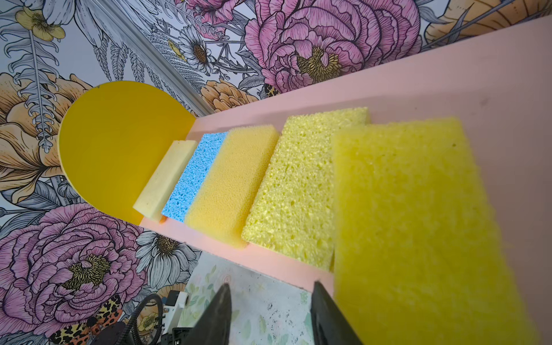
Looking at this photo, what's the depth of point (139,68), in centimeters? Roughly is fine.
59 cm
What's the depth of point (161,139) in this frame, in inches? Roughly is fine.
12 in
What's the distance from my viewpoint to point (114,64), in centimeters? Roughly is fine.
54 cm
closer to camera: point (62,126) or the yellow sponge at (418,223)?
the yellow sponge at (418,223)
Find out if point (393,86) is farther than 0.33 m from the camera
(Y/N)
N
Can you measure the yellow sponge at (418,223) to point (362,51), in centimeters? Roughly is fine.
38 cm
